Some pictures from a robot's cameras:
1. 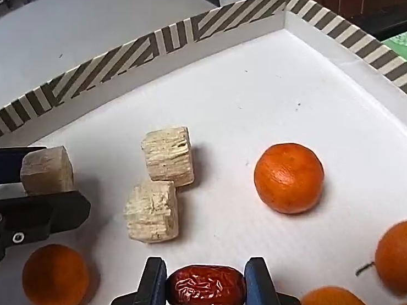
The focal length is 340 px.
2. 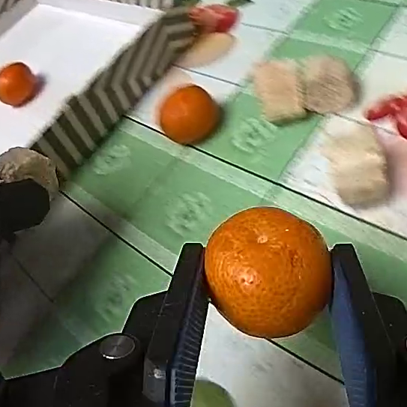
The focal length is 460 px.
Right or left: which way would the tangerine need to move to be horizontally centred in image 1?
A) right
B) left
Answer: B
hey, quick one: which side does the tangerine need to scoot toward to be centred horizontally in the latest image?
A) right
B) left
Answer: B
